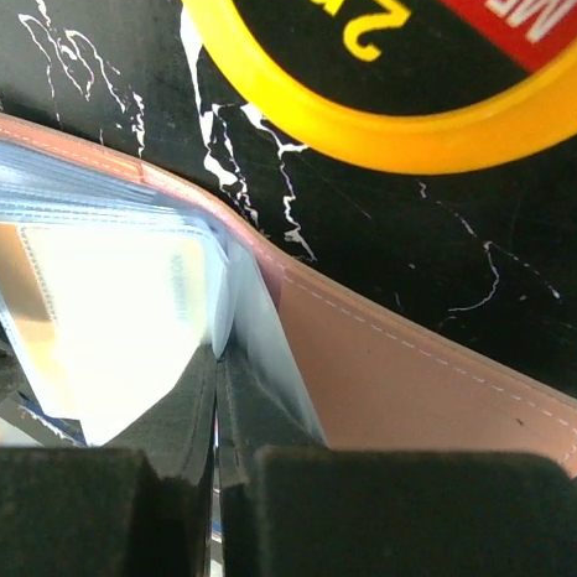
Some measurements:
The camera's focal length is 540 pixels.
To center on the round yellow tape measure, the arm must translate right.
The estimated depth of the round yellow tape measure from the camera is 5.5cm.
